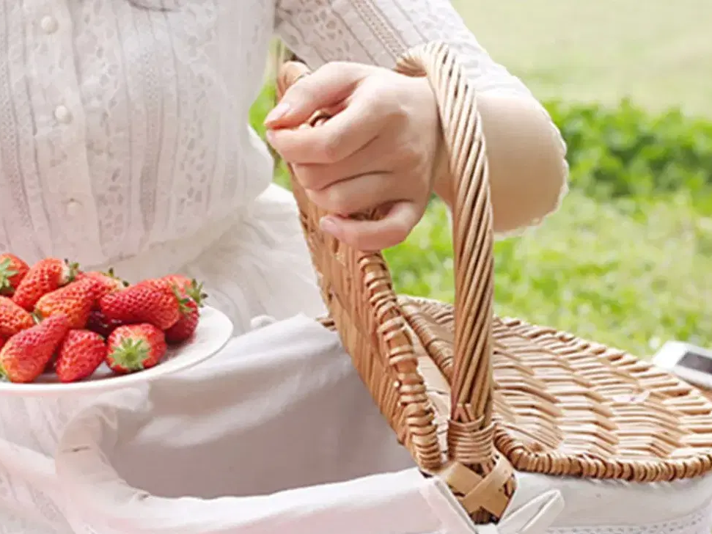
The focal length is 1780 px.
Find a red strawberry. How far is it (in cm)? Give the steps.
Pixel: (142, 306)
Opposite edges: (100, 303), (179, 308)
Span in the image = sqrt((179 - 100)^2 + (308 - 303)^2) = 79 px
Actual span ≈ 4.8 cm
Distance = focal length * actual span / span in the image = 1780 * 4.8 / 79 = 108.2 cm
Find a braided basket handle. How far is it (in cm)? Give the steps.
Pixel: (472, 292)
Opposite edges: (429, 47), (476, 517)
Span in the image = sqrt((476 - 429)^2 + (517 - 47)^2) = 472 px
Actual span ≈ 25.8 cm
Distance = focal length * actual span / span in the image = 1780 * 25.8 / 472 = 97.3 cm
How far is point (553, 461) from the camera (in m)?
1.002
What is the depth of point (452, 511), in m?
0.976
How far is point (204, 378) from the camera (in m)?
1.210
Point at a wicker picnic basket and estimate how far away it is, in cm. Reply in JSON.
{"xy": [476, 452], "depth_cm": 97.4}
